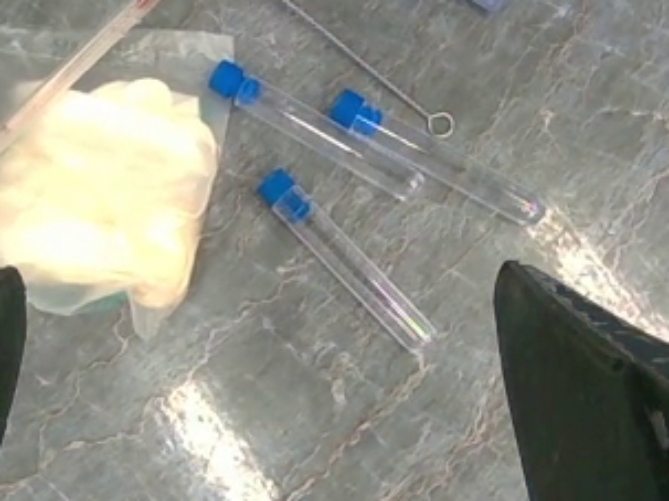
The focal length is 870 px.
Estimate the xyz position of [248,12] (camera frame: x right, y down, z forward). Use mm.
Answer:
(-33, -92, 328)

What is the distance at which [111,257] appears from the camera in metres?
0.290

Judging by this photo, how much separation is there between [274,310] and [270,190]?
44 mm

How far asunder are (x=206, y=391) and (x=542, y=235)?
0.443 feet

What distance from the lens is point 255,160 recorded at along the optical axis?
12.76 inches

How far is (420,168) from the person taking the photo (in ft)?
1.044

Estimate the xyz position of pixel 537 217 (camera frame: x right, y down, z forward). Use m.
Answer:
(0.073, -0.013, 0.321)

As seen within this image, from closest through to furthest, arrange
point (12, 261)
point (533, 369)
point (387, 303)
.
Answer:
point (533, 369)
point (12, 261)
point (387, 303)

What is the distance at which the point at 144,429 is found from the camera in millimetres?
318

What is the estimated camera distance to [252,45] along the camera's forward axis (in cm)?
32.7

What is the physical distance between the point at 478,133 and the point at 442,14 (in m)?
0.048

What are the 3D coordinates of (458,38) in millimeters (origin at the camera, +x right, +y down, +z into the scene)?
(46, -80, 327)

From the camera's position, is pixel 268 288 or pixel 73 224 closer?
pixel 73 224

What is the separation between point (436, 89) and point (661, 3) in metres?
0.091

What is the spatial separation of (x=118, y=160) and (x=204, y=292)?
58 millimetres

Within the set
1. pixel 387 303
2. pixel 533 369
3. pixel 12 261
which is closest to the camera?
pixel 533 369

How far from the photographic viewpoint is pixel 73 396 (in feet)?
1.046

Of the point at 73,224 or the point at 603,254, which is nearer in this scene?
the point at 73,224

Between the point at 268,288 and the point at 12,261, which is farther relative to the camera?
the point at 268,288

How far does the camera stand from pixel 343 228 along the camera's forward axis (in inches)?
12.69

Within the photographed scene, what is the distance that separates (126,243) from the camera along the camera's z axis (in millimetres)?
291

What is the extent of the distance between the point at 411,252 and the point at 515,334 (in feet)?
0.590

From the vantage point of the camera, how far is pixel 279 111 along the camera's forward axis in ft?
1.040
